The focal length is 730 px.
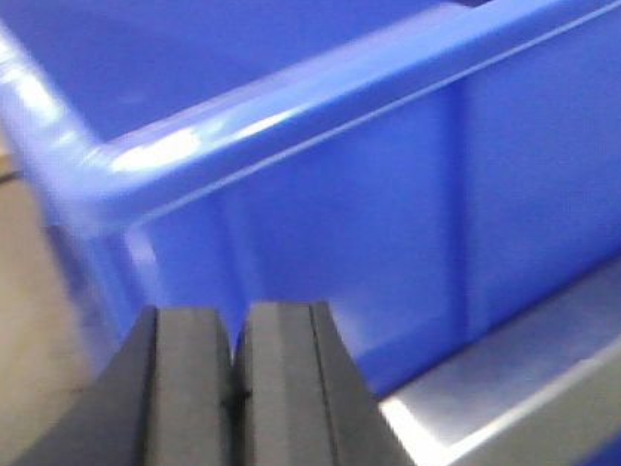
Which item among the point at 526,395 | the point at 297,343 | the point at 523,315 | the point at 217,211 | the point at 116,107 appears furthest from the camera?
the point at 116,107

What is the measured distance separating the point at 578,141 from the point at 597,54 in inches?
1.55

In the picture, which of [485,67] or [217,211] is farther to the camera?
[485,67]

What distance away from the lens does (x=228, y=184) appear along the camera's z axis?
234 mm

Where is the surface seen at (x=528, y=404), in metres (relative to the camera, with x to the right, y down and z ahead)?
(0.087, 0.069, 0.319)

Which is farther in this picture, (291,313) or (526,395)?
(526,395)

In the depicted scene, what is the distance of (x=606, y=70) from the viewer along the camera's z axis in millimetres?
312

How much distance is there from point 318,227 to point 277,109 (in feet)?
0.19

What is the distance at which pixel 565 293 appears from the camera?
362 mm

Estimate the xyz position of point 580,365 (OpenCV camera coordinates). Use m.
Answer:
(0.112, 0.055, 0.330)

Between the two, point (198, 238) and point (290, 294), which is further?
point (290, 294)

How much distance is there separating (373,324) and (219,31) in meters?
0.33

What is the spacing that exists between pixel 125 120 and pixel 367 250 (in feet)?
1.07

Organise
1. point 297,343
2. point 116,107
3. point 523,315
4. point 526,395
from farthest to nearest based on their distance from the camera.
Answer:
point 116,107, point 523,315, point 526,395, point 297,343

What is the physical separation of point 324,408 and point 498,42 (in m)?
0.20

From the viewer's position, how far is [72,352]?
1.300 feet

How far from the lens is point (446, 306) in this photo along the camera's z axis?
0.33m

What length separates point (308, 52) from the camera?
2.035ft

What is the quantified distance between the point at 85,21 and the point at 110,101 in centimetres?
6.4

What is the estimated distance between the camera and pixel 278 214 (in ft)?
0.83

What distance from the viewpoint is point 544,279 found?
1.194ft

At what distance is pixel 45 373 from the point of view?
386mm

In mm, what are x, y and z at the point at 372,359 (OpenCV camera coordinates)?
(25, 53, 321)
